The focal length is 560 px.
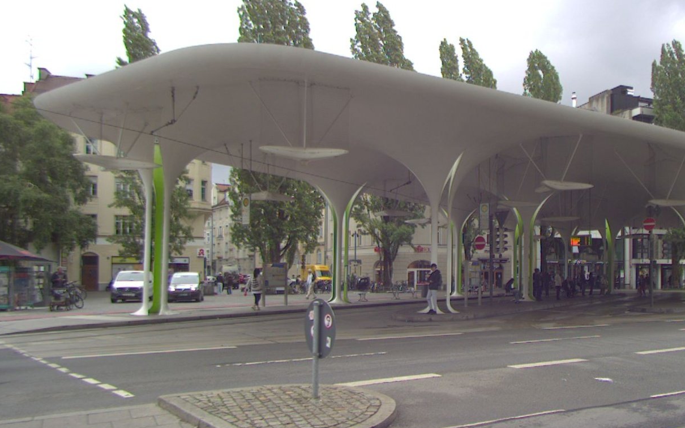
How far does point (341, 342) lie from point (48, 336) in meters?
6.75

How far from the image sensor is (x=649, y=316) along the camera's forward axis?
57.9ft

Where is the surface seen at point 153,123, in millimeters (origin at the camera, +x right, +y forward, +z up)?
(-6338, 20462, 2912)

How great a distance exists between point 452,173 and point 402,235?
35.0 metres

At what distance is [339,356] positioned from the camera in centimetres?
888

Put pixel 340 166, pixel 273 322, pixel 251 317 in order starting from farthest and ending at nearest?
pixel 340 166 > pixel 251 317 > pixel 273 322

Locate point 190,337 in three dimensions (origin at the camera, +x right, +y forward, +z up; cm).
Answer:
(-328, 1260, -262)

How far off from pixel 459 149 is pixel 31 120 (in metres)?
36.6

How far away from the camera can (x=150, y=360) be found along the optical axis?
9327mm

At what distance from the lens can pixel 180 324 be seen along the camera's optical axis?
52.7 ft

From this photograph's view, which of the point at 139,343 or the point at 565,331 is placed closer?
the point at 139,343

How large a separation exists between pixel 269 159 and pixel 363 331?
15314mm

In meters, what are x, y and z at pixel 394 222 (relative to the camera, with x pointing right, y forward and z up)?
(5.67, 59.43, -0.92)

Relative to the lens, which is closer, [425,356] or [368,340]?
[425,356]

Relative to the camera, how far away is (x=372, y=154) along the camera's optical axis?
26605 millimetres

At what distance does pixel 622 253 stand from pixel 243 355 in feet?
220

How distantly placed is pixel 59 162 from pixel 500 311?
35.0 metres

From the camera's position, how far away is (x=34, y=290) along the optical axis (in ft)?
98.5

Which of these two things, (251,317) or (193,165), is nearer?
(251,317)

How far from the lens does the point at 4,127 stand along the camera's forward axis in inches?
1703

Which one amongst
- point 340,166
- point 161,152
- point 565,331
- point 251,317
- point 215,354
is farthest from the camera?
point 340,166

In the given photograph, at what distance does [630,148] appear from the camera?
26223 mm

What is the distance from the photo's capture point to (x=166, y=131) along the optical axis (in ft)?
68.1
